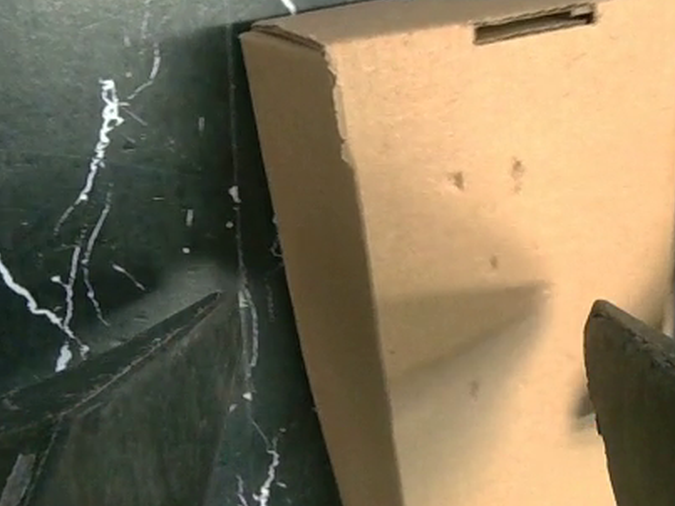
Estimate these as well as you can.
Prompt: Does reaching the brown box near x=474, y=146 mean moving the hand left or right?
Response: right

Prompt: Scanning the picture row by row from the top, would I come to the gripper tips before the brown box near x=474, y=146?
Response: no

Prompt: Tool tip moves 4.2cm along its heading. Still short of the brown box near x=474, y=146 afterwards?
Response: no

